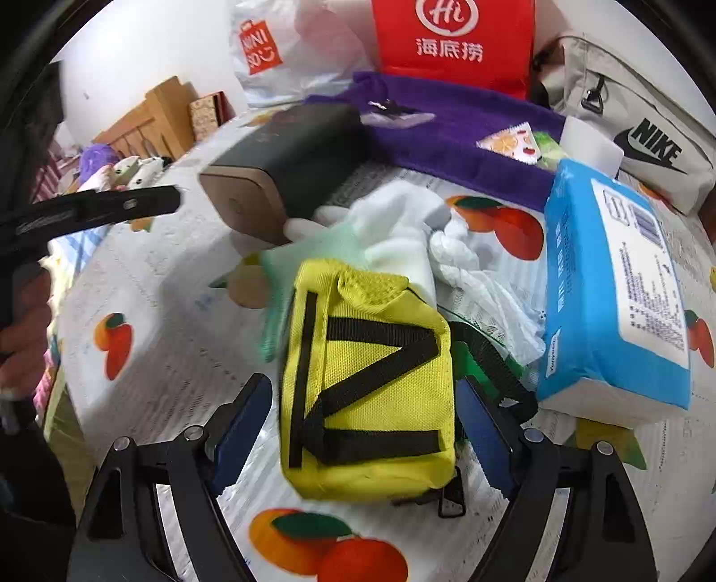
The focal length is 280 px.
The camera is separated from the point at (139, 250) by 224 mm.
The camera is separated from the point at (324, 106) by 188 mm.
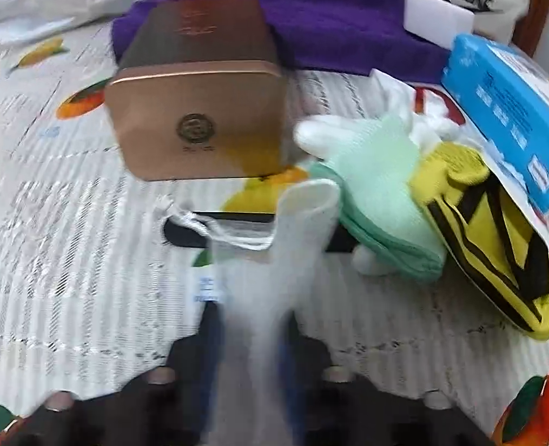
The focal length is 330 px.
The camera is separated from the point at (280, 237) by 129 mm.
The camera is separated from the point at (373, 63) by 244 mm.
